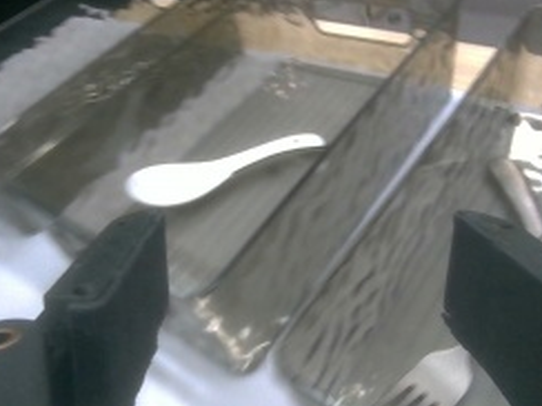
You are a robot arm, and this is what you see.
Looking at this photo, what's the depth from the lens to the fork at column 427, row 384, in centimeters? approx. 21.5 centimeters
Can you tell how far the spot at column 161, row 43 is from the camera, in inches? approx. 14.7 inches
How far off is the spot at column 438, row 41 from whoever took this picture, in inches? approx. 11.7 inches
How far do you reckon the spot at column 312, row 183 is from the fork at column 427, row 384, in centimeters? approx. 10.4 centimeters
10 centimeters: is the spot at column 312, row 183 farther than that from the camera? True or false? true
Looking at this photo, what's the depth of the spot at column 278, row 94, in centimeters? approx. 39.7 centimeters
